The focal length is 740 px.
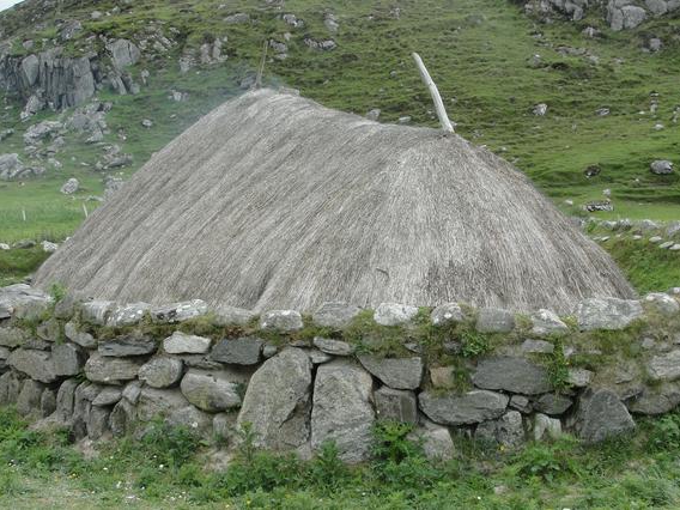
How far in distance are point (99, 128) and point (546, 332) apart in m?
61.3

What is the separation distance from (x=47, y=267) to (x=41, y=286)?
83 cm

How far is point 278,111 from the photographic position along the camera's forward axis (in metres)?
14.1

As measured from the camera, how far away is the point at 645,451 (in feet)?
23.9

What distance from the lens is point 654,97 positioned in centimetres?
6170

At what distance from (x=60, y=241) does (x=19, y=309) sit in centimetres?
1212

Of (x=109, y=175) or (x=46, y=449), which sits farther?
(x=109, y=175)

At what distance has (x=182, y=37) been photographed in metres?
78.3

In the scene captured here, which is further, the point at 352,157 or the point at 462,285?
the point at 352,157

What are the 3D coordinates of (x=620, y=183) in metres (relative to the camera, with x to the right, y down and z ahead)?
(15.33, -3.89, 40.58)

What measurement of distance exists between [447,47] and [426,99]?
59.3ft

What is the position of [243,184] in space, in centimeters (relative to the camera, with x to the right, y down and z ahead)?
(-155, -113, 1180)

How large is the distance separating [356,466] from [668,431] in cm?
309

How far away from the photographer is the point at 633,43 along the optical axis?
77.2m

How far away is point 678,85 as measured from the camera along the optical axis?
64.5m

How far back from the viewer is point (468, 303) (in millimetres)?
8230

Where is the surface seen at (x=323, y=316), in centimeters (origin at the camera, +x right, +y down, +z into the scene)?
(-17, 65, 776)

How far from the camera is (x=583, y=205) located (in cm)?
3423

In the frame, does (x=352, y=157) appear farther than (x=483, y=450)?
Yes

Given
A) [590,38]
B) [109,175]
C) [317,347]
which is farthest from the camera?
[590,38]

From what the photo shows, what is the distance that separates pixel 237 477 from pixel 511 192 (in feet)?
16.9

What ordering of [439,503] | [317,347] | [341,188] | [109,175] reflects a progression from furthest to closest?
[109,175]
[341,188]
[317,347]
[439,503]

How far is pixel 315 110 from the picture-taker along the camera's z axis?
1366cm
